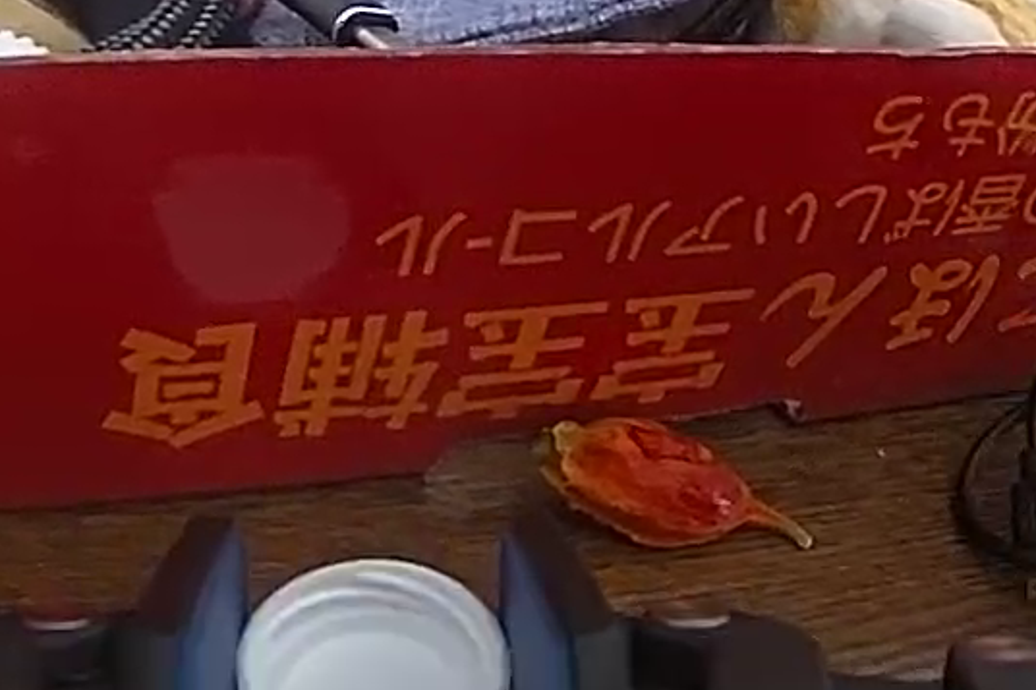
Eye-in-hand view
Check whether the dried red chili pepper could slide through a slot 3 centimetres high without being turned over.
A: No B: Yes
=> B: Yes
